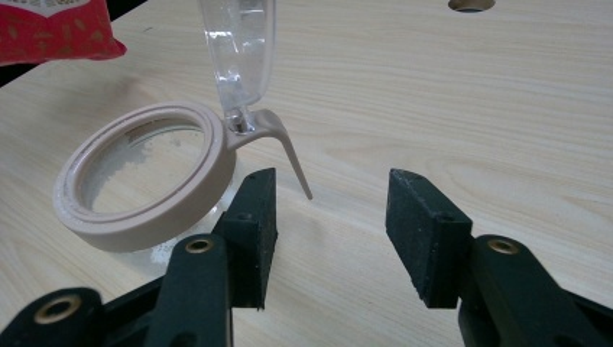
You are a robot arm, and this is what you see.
Input: What's the range from the camera to the surface at (15, 292)? Round it. Write numbers in words.
Output: Twenty-two centimetres
Input: What's the front-to-back distance from the surface at (266, 200) to the surface at (541, 62), relative to the camera? Round it. Write numbers in words.
Output: Nineteen centimetres
Input: Which is nearer to us in this shot, the surface at (156, 233) or the surface at (378, 291)?
Output: The surface at (156, 233)
